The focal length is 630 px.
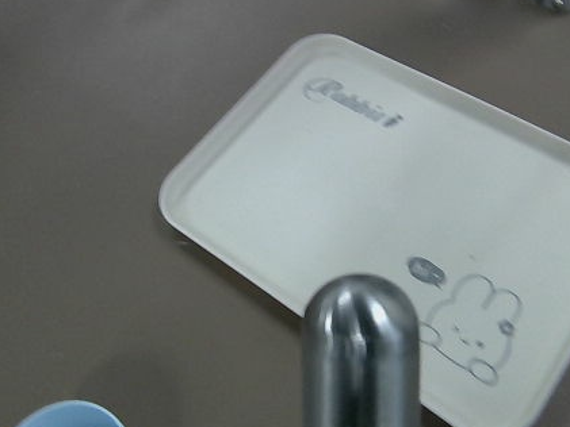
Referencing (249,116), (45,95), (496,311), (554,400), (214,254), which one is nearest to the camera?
(554,400)

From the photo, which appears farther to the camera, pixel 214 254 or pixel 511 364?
pixel 214 254

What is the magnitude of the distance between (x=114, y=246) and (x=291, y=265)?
0.483ft

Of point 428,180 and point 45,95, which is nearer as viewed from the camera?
point 428,180

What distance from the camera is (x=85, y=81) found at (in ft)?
2.055

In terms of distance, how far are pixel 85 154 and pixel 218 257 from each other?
7.07 inches

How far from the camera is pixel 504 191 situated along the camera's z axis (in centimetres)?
47.9

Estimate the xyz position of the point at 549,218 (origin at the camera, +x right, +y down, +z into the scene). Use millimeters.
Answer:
(196, 4, 460)

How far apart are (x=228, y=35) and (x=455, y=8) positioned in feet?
0.745

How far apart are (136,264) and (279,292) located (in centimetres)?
12.0

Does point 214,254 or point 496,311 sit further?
point 214,254

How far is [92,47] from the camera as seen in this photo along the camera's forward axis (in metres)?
0.656

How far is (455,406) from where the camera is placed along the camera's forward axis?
1.293ft

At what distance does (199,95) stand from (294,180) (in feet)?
0.473

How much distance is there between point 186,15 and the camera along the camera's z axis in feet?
2.180

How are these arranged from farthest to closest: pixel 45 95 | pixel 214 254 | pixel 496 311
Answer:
pixel 45 95, pixel 214 254, pixel 496 311

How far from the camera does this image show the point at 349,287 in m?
0.124

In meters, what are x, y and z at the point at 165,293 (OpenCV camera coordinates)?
(-0.090, 0.061, 0.476)

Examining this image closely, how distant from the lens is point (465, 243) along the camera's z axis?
1.507 feet

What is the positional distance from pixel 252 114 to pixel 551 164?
25.7 cm

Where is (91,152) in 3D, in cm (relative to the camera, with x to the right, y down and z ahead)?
(-17.5, -5.6, 57.1)

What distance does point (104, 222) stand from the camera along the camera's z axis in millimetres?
524

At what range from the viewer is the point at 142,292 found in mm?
480
